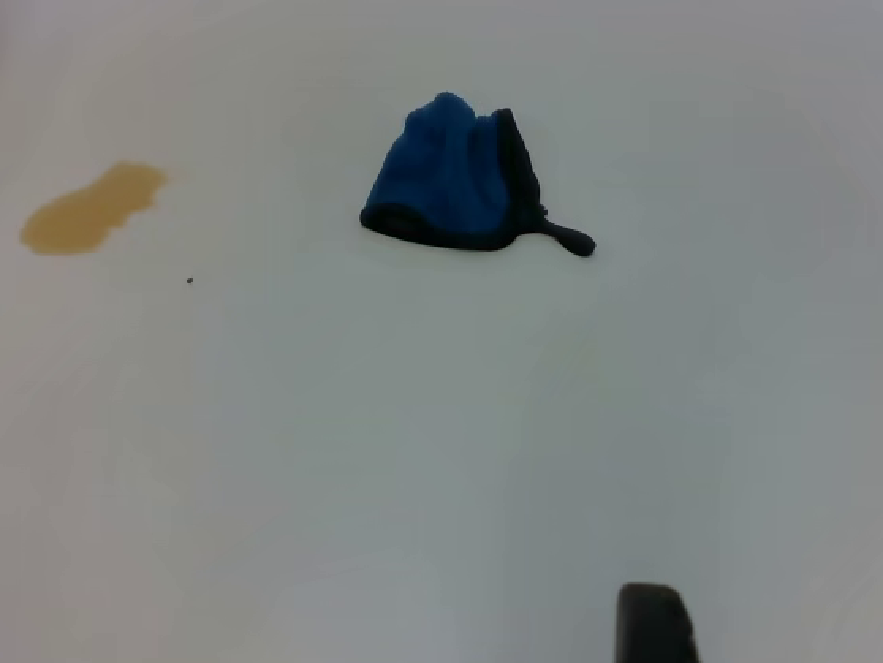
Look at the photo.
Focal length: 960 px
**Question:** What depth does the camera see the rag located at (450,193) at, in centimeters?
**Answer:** 62 centimeters

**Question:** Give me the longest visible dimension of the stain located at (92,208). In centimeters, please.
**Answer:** 10 centimeters

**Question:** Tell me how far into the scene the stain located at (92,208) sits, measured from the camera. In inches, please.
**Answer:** 24 inches

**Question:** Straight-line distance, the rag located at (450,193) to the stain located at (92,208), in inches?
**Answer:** 9 inches

